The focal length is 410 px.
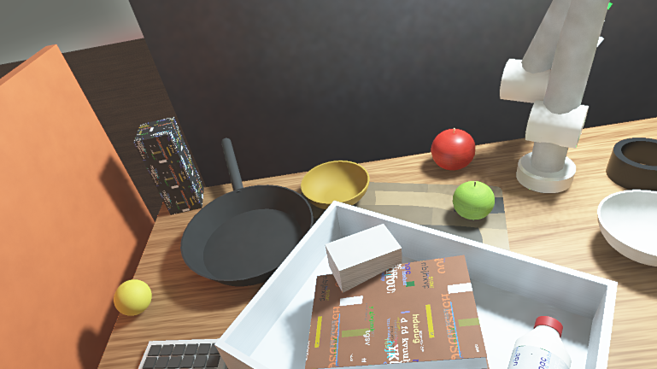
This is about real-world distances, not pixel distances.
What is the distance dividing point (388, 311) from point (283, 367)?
164 millimetres

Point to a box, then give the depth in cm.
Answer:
[170,165], 78.4 cm

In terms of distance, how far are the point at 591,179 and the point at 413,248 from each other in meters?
0.375

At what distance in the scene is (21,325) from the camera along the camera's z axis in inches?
21.61

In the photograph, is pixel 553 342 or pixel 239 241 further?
pixel 239 241

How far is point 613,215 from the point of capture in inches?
26.05

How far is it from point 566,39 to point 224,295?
2.199ft

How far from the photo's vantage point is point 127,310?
628 mm

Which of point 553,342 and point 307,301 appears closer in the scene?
point 553,342

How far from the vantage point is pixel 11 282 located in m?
0.543

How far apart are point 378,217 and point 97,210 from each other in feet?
1.740

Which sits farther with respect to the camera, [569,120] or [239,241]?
[239,241]

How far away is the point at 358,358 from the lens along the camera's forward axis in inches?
19.42

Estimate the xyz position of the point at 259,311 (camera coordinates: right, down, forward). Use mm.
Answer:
(-97, 177, 566)

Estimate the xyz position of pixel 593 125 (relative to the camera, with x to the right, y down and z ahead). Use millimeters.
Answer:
(745, -166, 1189)

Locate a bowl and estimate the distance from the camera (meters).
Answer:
(649,227), 0.653 meters

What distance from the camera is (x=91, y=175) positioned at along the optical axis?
0.761 meters

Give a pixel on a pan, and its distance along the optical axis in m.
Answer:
(245, 231), 0.777 m

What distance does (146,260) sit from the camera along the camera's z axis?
2.481 feet

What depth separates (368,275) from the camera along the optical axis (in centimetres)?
57.5
